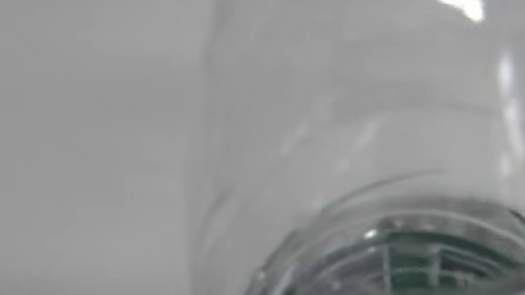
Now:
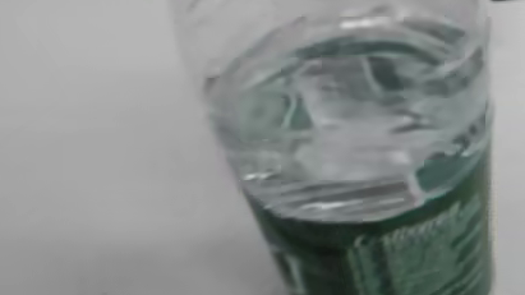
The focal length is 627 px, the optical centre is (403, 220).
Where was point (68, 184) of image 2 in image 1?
out of view
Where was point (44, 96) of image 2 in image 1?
out of view
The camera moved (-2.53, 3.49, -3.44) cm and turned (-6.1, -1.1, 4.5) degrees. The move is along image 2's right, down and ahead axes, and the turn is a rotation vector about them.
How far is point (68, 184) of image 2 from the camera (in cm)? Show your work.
Same point in image 1: out of view, so can't triangulate
Depth by eye ≈ 26.1 cm
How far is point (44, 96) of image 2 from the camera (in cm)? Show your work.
Same point in image 1: out of view, so can't triangulate
Depth by eye ≈ 30.8 cm
